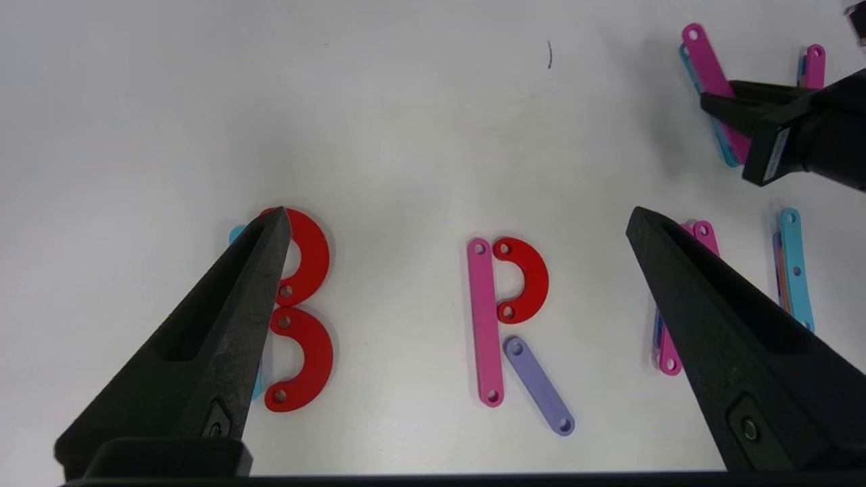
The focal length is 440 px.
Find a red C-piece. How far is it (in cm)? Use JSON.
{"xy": [518, 308], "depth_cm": 34.9}
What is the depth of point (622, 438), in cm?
35.5
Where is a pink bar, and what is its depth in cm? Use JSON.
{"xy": [479, 256], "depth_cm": 34.8}
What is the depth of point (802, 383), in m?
0.070
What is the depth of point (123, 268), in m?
0.302
